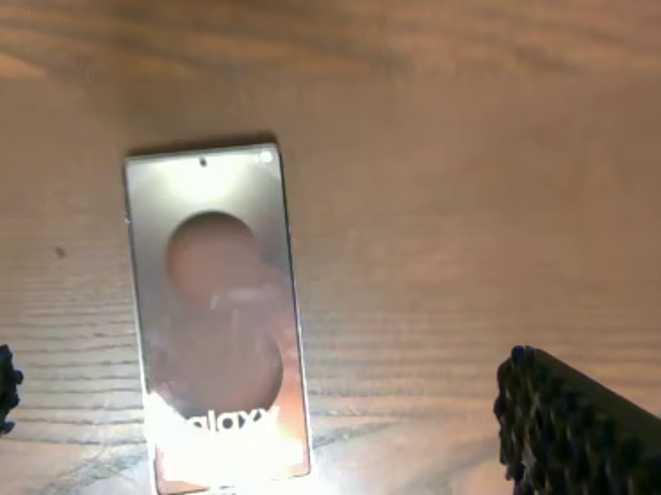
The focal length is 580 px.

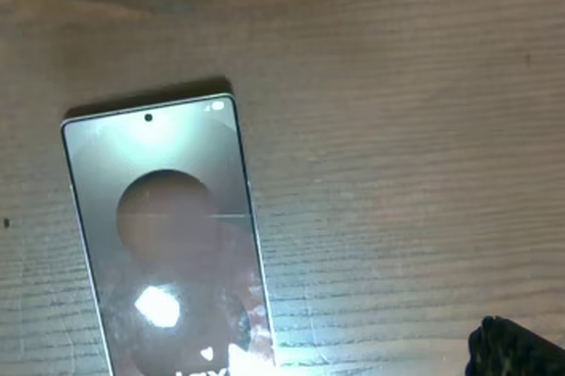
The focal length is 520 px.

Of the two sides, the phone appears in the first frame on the left.
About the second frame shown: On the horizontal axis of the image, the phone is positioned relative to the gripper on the left.
